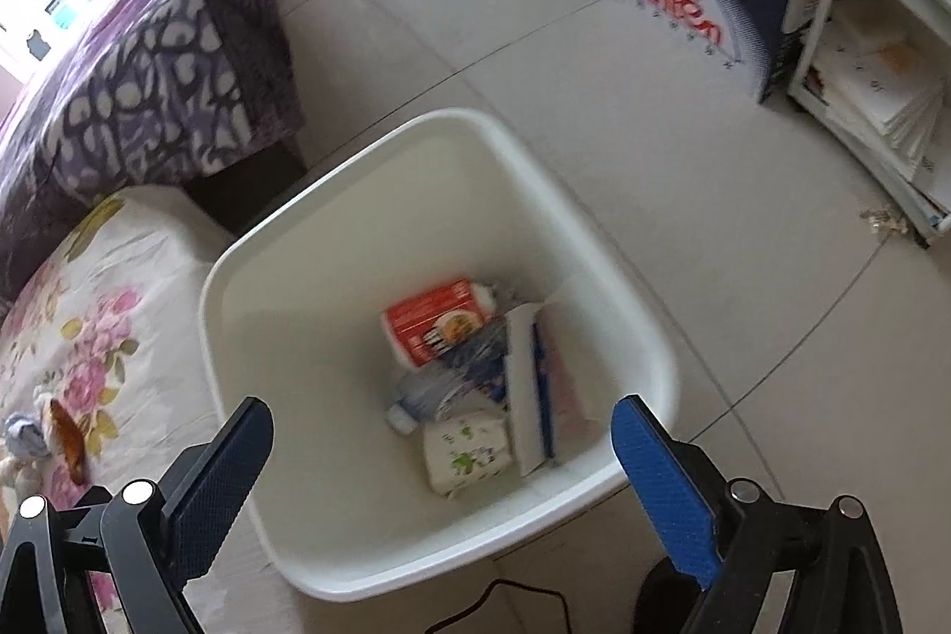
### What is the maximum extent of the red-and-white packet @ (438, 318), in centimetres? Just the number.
10

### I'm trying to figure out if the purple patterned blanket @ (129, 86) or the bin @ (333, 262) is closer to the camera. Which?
bin

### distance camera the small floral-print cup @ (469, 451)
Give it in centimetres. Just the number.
39

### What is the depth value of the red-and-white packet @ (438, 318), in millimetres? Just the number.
385

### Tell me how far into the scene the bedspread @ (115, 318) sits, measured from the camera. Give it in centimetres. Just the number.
30

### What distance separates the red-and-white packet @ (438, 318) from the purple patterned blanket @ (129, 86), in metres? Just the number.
0.44

